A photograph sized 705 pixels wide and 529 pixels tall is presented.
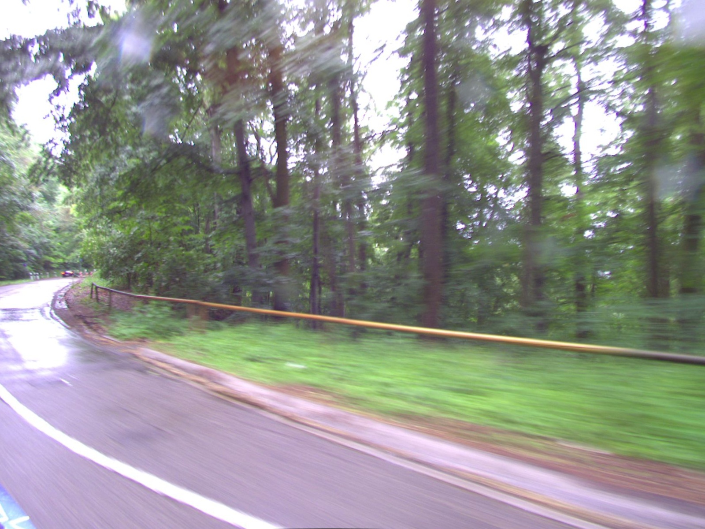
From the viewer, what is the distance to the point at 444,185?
1059 cm

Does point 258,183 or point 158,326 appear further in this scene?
point 258,183

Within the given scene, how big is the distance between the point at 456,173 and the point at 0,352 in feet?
53.9

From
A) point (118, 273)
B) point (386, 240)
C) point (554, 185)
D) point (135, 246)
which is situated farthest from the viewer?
point (135, 246)

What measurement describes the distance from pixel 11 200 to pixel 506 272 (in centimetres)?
4154

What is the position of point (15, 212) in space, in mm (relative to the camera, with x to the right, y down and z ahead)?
(-29728, -4483, 37448)

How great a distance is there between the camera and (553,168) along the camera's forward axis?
77.1 feet

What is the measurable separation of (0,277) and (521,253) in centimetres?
6082

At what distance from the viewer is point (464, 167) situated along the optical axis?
21.8m

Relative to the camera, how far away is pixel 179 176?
21130 mm

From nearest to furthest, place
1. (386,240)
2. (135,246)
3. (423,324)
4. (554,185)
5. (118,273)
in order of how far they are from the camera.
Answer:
1. (423,324)
2. (386,240)
3. (554,185)
4. (118,273)
5. (135,246)

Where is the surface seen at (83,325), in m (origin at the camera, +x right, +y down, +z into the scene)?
(-8.06, 1.77, 12.87)

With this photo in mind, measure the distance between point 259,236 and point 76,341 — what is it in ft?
52.3

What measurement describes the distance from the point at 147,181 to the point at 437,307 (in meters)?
15.7

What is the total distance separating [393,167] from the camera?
430 inches

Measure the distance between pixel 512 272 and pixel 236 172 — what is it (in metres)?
13.9

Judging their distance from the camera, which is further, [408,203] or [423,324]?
[408,203]

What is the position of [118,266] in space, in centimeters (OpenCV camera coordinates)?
(-1479, 10, 2714)

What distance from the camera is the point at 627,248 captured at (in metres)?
15.7

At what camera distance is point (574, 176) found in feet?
76.6

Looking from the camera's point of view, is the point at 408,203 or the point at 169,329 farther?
the point at 408,203

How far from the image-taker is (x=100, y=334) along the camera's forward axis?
11082 millimetres

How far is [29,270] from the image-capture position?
67.6 m
